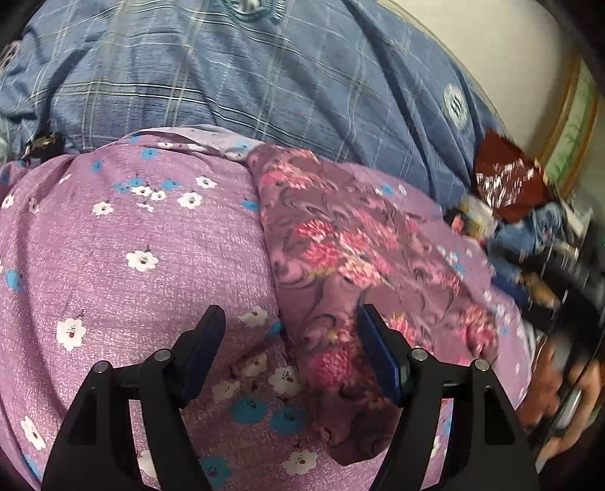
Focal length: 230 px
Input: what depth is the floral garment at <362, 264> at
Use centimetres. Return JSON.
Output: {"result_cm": 15.1}
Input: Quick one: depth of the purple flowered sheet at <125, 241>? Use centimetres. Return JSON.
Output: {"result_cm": 15.2}
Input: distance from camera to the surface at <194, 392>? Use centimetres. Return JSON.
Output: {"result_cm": 6.4}
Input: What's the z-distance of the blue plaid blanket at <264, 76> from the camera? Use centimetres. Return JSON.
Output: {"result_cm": 27.2}
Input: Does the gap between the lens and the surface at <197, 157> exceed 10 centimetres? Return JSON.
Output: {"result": true}
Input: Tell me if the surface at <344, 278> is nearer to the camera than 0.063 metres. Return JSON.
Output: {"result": false}
